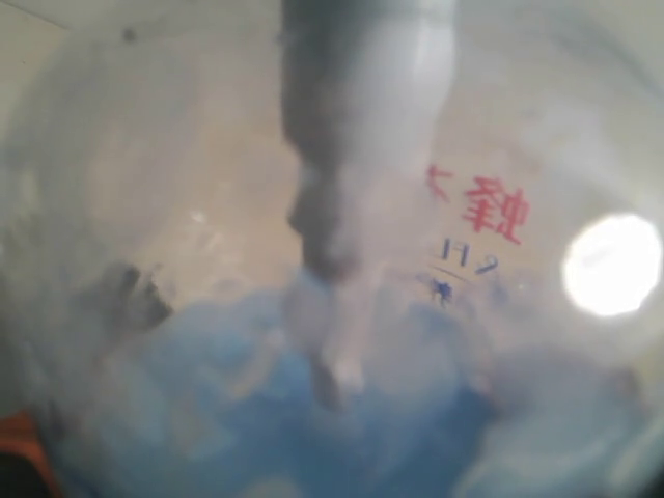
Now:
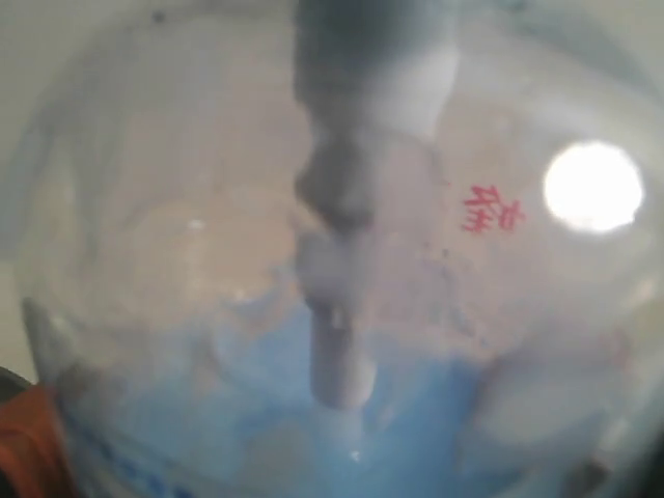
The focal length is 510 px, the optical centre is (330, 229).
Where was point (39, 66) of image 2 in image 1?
out of view
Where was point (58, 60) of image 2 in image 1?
out of view
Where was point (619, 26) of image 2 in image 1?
out of view
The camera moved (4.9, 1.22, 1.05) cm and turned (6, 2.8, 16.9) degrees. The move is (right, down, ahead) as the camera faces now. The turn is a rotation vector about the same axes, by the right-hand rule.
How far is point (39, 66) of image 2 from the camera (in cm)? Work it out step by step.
Match in image 1: out of view, so can't triangulate
Estimated depth ~ 40.6 cm
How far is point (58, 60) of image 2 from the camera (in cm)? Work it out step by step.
Match in image 1: out of view, so can't triangulate
Estimated depth ~ 40.1 cm
